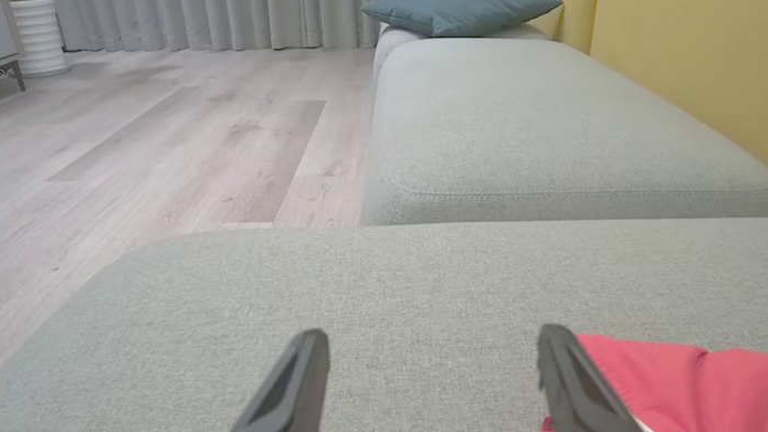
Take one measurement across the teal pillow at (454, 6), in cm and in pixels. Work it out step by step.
Real span ≈ 64.6 cm
Opposite edges: (364, 6), (560, 6)
Span in pixels = 560 - 364 = 196 px
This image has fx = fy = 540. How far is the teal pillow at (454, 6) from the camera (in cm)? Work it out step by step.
Distance from the camera = focal length × real span / span in pixels = 540 × 64.6 / 196 = 178.0 cm
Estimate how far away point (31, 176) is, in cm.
160.6
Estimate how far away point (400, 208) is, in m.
0.678
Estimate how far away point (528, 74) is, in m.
1.086
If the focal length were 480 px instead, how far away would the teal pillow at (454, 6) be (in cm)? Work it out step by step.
Distance from the camera = focal length × real span / span in pixels = 480 × 64.6 / 196 = 158.2 cm
